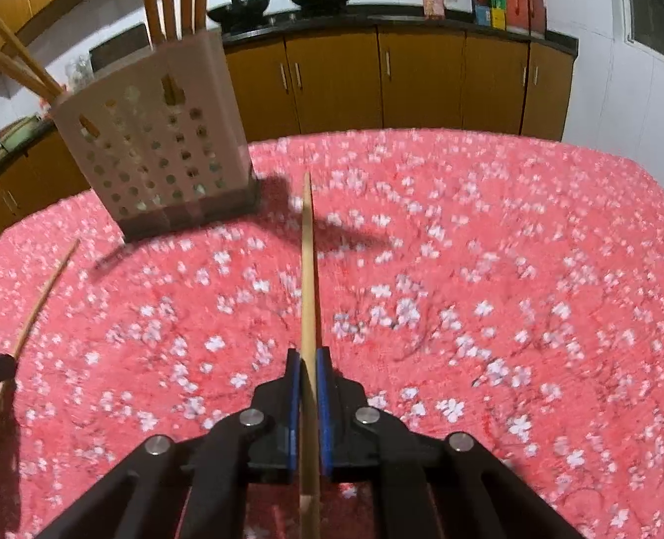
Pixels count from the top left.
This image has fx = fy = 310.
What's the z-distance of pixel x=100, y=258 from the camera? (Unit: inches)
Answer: 8.6 in
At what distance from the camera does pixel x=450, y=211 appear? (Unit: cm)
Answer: 21.5 cm
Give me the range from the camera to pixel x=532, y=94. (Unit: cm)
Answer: 115.8 cm
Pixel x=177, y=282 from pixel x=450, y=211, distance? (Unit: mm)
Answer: 202 mm
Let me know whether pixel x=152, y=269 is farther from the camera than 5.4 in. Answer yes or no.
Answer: yes
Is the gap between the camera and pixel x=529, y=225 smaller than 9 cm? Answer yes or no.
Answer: no
